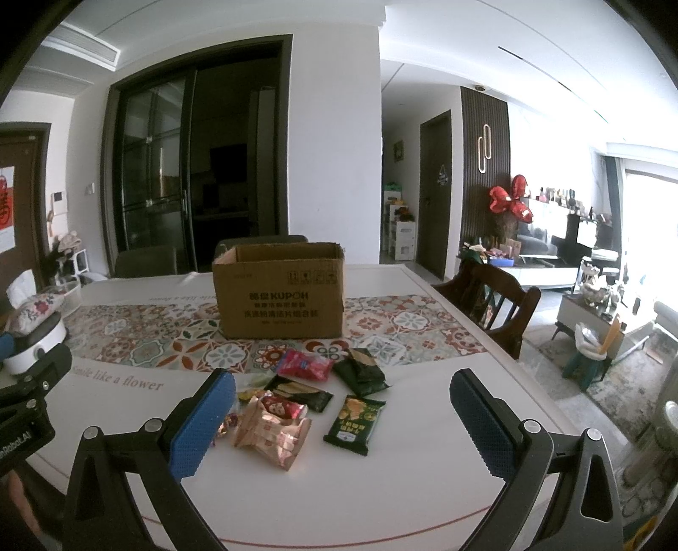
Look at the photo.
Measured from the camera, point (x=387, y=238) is 394.2 cm away.
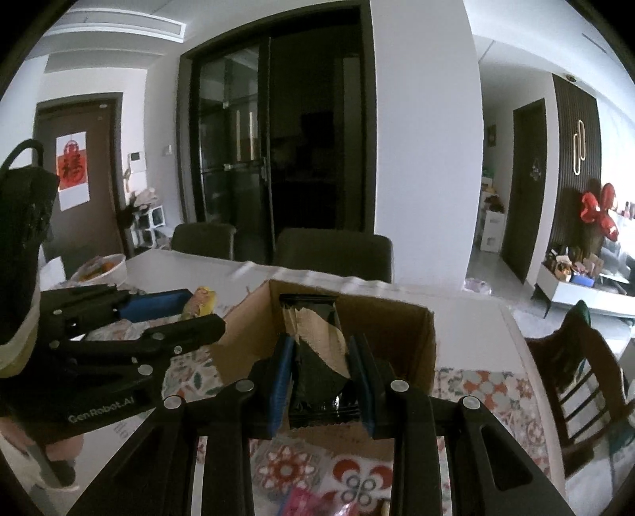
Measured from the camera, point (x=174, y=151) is 156.4 cm away.
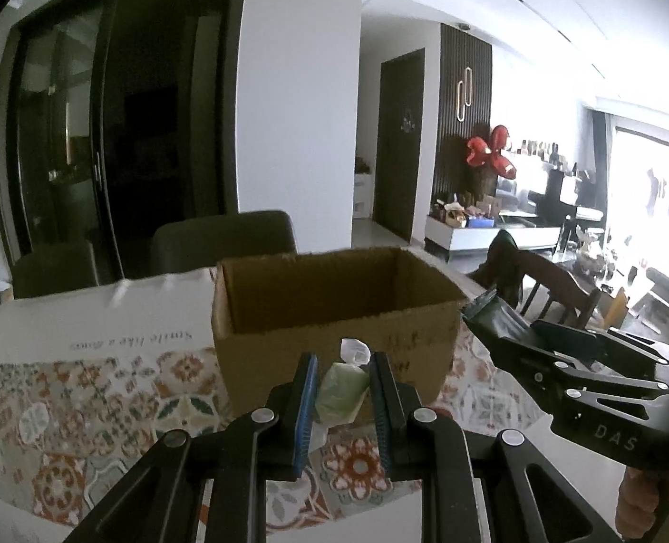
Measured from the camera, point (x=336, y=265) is 35.5 cm away.
